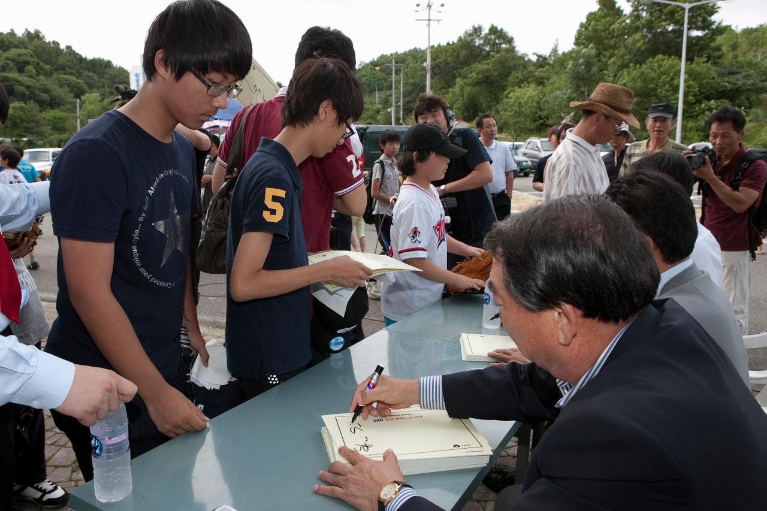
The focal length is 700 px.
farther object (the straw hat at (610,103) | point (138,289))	the straw hat at (610,103)
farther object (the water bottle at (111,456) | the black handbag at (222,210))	the black handbag
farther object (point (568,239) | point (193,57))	point (193,57)
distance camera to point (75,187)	5.1 ft
